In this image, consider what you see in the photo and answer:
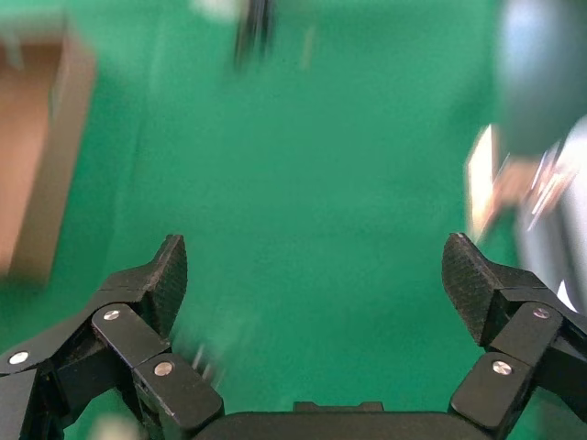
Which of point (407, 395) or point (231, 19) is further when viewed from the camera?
point (231, 19)

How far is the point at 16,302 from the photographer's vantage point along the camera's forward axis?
352mm

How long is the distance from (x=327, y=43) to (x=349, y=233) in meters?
0.190

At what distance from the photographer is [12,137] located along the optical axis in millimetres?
411

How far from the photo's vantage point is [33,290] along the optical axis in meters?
0.354

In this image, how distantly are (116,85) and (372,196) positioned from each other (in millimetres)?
285

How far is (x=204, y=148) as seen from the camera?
370 millimetres

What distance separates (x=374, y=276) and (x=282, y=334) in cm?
8.5

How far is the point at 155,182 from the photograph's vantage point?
0.368 meters

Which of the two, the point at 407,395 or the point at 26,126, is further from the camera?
the point at 26,126

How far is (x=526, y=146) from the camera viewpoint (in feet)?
1.080

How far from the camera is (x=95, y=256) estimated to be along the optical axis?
35.5 cm

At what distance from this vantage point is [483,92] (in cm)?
34.9

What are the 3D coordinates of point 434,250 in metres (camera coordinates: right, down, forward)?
(0.111, 0.024, 0.314)

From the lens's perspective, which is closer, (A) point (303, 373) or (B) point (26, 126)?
(A) point (303, 373)

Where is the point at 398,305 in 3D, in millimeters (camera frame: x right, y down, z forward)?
(81, 66, 306)

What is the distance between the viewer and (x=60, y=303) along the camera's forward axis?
0.347 metres

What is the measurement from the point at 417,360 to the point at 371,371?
0.116 feet

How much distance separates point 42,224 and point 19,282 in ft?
0.193

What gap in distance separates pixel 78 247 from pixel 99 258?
0.084ft

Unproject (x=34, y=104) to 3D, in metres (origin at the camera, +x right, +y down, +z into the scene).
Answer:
(-0.275, -0.123, 0.420)
